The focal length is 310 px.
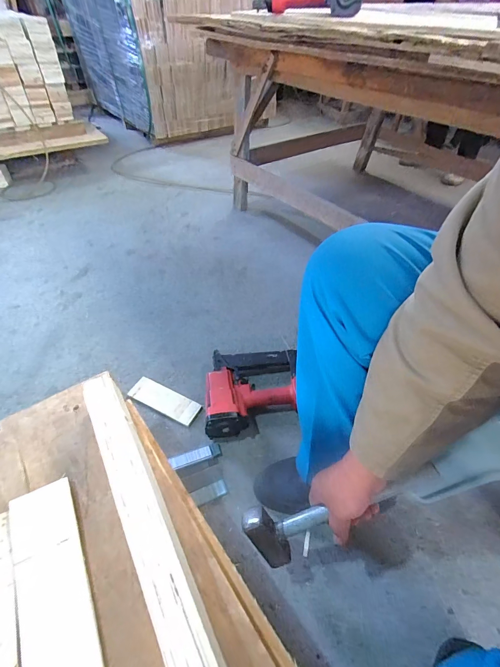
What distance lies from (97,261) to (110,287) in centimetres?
15.1

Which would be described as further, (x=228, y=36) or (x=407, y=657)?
(x=228, y=36)

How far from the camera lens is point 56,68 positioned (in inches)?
54.78

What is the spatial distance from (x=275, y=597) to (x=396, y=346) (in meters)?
0.479

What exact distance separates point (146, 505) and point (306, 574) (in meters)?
0.346

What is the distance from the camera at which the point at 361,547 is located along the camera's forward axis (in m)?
0.580

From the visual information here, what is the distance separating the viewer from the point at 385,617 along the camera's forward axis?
1.677 feet

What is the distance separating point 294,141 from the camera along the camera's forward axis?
1.535m

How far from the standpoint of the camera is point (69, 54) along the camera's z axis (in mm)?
2051

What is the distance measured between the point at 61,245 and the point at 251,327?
0.836m

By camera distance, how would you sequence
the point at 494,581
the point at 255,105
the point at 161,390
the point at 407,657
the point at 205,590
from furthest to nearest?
1. the point at 255,105
2. the point at 161,390
3. the point at 494,581
4. the point at 407,657
5. the point at 205,590

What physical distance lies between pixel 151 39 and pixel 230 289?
145.7 centimetres

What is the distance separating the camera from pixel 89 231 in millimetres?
1256

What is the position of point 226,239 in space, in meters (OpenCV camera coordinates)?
(-0.098, -0.390, 1.313)

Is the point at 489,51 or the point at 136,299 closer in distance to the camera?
the point at 489,51

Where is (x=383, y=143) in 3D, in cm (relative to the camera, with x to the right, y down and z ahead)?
(76.3, -108.4, 179.8)

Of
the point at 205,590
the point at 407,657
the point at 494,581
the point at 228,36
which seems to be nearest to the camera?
the point at 205,590

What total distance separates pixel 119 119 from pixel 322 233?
183.3 centimetres

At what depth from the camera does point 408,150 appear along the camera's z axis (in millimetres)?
1791

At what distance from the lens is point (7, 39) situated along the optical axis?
50.22 inches

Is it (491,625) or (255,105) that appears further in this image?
(255,105)

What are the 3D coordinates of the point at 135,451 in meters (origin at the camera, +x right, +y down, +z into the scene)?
(-0.159, 0.163, 0.436)

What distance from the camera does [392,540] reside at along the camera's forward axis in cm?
58.7
